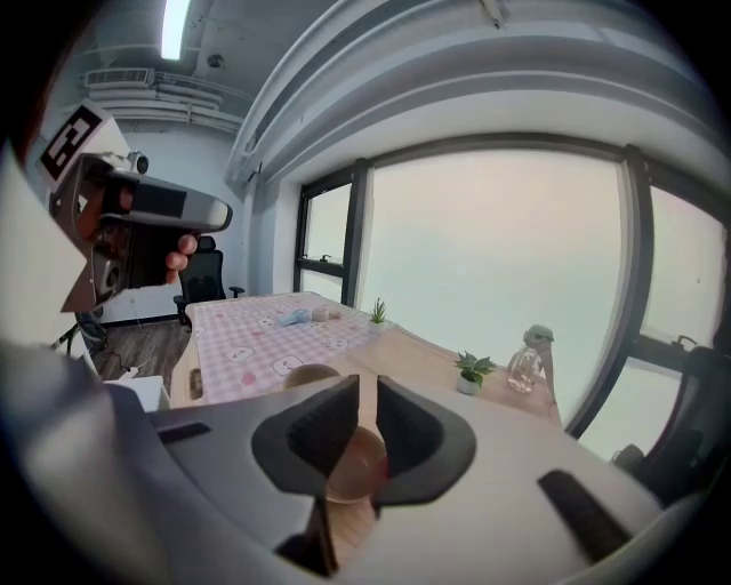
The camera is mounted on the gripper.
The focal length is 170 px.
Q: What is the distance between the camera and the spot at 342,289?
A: 1.36 m
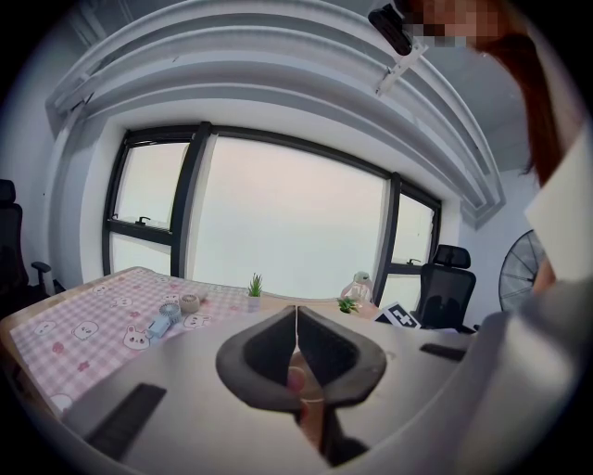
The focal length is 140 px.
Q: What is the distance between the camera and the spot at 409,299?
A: 1.33 m
